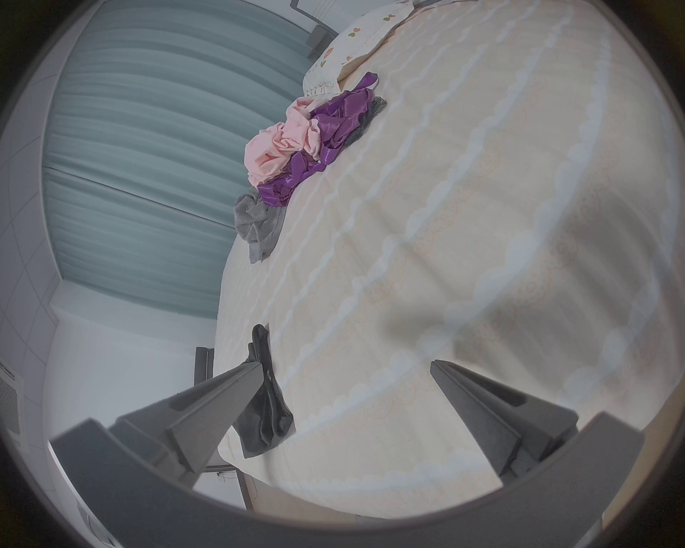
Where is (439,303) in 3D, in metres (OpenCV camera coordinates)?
(0.064, 0.019, 0.114)

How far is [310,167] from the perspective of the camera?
1.159 feet

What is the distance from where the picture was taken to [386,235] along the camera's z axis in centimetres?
16.3

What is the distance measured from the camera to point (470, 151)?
11.2 cm

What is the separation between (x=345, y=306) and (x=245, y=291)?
0.48 metres

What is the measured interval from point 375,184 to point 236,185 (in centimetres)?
158.8

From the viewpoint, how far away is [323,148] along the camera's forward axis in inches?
11.10

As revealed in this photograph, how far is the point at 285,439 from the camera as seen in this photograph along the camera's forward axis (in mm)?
211

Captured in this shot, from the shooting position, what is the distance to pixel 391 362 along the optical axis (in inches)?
5.09

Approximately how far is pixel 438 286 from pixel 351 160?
0.23 metres

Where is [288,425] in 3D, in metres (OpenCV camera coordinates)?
(-0.074, 0.206, 0.205)

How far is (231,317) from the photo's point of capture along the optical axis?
0.67 metres

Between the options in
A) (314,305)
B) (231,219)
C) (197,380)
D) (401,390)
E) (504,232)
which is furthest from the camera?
(197,380)

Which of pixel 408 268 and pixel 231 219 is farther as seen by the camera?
pixel 231 219

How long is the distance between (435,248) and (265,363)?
31.2cm

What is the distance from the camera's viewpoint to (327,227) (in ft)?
0.81

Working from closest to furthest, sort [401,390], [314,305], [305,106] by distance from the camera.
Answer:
[401,390], [314,305], [305,106]

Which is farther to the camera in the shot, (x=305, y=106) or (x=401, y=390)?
(x=305, y=106)

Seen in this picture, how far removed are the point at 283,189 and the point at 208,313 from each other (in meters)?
2.67

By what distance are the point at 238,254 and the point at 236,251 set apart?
0.599 feet

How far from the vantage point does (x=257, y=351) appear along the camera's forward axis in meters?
0.30

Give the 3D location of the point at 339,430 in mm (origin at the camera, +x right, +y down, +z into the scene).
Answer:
(-3, 150, 146)
